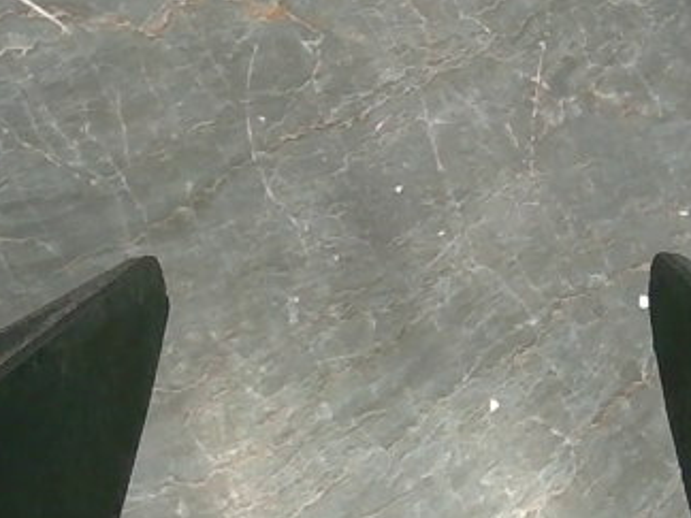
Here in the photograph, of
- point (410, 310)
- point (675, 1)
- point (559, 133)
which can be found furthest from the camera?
point (675, 1)

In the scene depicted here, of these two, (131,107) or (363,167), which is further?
(363,167)

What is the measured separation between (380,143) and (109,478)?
231 millimetres

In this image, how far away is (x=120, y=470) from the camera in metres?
0.133

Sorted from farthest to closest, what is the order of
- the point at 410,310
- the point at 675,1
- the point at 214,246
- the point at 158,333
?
the point at 675,1, the point at 410,310, the point at 214,246, the point at 158,333

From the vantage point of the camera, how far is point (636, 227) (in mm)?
390

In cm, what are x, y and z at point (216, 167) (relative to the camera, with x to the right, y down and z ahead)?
(-4.7, -3.4, 31.0)

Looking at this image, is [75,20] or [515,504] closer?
[75,20]

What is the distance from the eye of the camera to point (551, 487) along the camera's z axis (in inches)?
13.80

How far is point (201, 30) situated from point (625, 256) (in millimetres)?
217

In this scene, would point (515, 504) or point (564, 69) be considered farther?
point (564, 69)

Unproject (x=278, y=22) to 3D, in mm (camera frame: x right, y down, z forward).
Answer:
(-27, -95, 328)

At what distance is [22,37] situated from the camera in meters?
0.289

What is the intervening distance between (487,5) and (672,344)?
10.78 inches

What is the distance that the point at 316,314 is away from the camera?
1.046 feet

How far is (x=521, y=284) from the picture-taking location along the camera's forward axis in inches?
14.10

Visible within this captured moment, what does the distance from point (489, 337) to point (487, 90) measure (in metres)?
0.109

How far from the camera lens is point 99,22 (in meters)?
0.300

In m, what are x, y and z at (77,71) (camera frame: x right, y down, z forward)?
(-0.094, -0.066, 0.294)

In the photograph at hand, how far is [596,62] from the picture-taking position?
395 millimetres

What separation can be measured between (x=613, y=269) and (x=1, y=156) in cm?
26.0

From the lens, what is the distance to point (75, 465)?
116 mm

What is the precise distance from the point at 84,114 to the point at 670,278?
0.222 m
